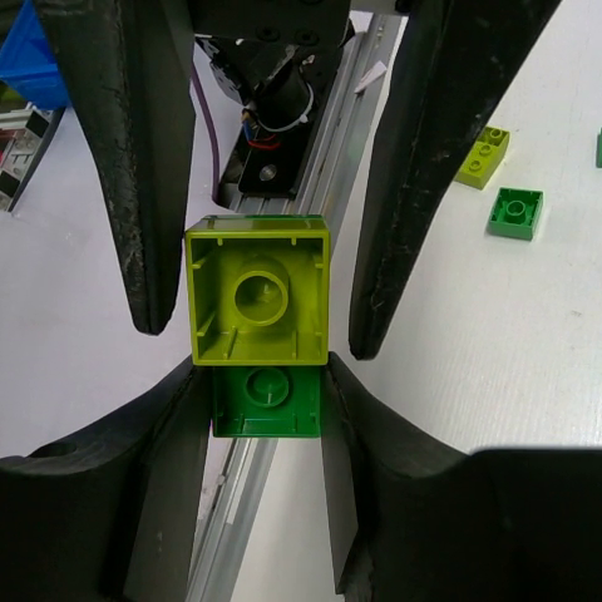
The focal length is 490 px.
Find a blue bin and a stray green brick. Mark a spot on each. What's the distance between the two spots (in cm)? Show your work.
Blue bin: at (21, 57), depth: about 77.2 cm
Stray green brick: at (518, 207), depth: about 37.8 cm
Offset across the image: about 68.3 cm
Depth offset = 77.2 - 37.8 = 39.4 cm
Straight-line distance = sqrt(offset across the image^2 + depth offset^2) = sqrt(68.3^2 + 39.4^2) = 78.8 cm
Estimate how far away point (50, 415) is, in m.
0.55
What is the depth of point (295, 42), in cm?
12.6
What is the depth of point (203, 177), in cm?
57.3
